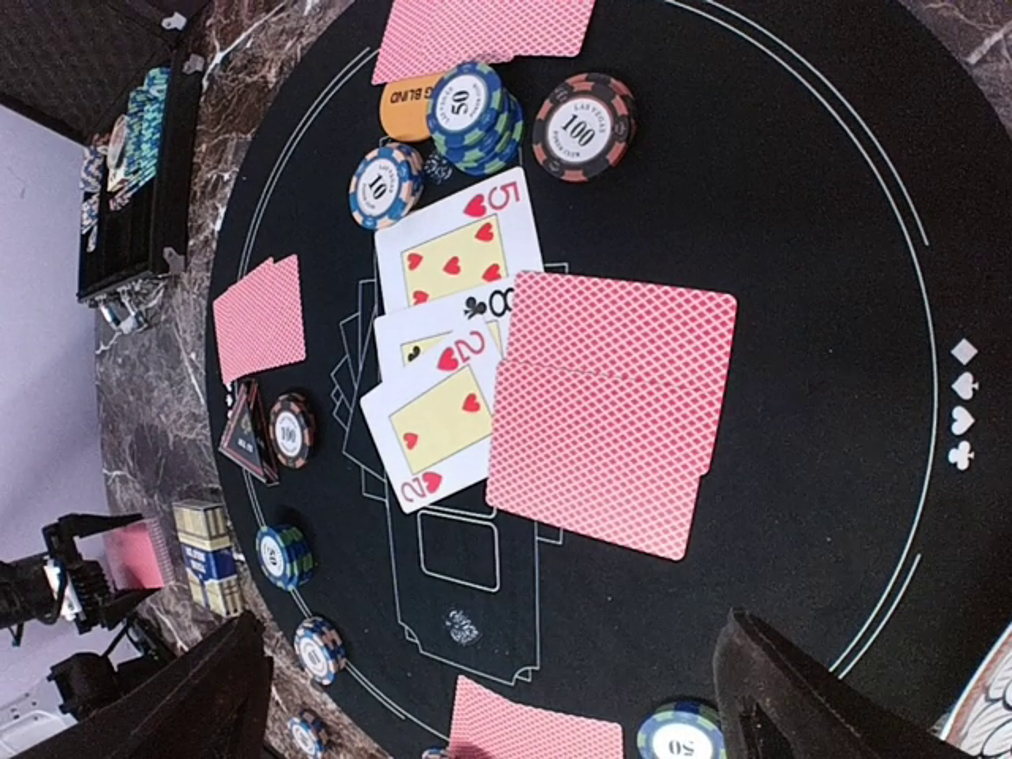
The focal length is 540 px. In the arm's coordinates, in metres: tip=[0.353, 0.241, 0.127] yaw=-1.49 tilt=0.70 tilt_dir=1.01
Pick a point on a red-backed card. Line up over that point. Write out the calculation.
Red-backed card: at (500, 728)
Going straight down, the gripper lands at: (666, 510)
Gap right in the picture ≈ -0.075 m
Gap up in the picture ≈ -0.130 m
Picture right, in the arm's axes = (cos(yaw), sin(yaw)) = (cos(-1.49), sin(-1.49)) = (0.081, -0.997)
Picture up, in the arm's axes = (-sin(yaw), cos(yaw)) = (0.997, 0.081)
Move = gap right × picture right + gap up × picture up = -0.075 × (0.081, -0.997) + (-0.130) × (0.997, 0.081) = (-0.136, 0.064) m
New position = tip + move = (0.353, 0.241) + (-0.136, 0.064) = (0.217, 0.305) m
Distance to move = √((-0.136)² + 0.064²) = 0.150 m
Lined up before moving (within 0.02 m)? 0.150 ≥ 0.02, so no
